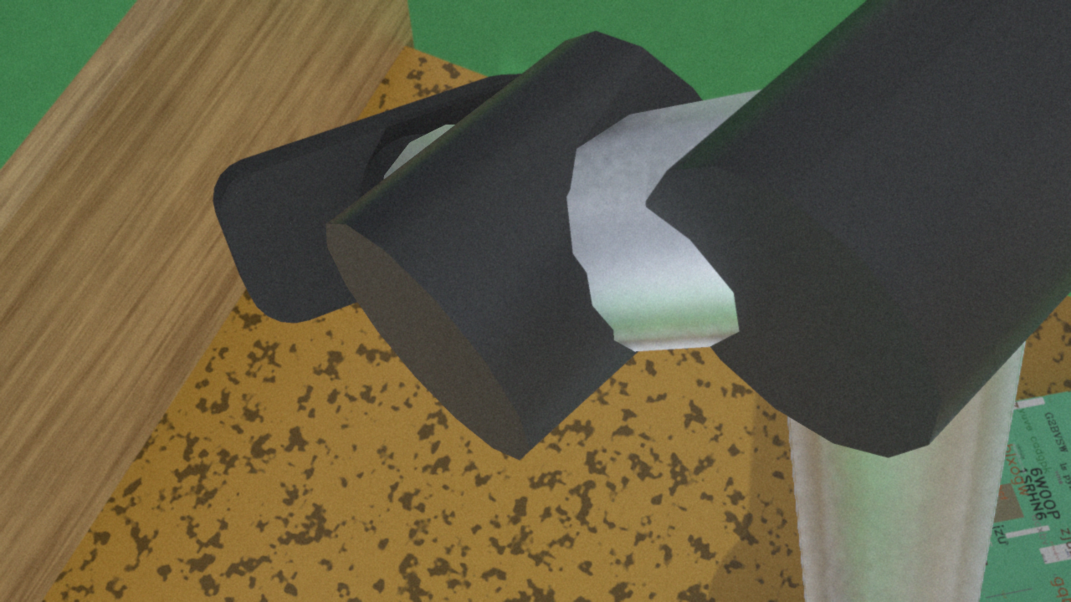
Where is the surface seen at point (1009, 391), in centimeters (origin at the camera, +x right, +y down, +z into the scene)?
(10.4, 2.0, 24.3)

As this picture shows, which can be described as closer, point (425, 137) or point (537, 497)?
point (425, 137)

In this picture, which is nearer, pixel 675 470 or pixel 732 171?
pixel 732 171

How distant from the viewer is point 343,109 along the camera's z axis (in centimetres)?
75.1

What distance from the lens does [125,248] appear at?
568 millimetres

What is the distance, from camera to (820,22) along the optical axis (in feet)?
6.50

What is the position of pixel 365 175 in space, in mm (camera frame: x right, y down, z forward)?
(-58, -43, 374)

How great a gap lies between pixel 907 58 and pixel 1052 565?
0.52 meters

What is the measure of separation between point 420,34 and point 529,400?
181.8 centimetres

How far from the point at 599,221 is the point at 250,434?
1.614 ft

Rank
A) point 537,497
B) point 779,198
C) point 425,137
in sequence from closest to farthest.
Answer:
point 779,198
point 425,137
point 537,497

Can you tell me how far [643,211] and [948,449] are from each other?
0.09 metres

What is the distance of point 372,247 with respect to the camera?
0.23m

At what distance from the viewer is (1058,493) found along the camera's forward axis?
63.9 centimetres

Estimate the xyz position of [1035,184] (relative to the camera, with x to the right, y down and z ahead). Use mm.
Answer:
(86, -20, 190)

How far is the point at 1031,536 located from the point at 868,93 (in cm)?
51.7

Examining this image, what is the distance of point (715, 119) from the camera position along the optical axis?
0.22 meters

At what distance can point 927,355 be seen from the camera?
0.18 metres

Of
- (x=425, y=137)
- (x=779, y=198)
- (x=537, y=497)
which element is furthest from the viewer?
(x=537, y=497)

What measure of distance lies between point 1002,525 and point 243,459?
44.6 centimetres

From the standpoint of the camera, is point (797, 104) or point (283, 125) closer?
point (797, 104)

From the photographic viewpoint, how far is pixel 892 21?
0.21m

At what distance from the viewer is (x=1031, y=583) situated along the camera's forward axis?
0.62m
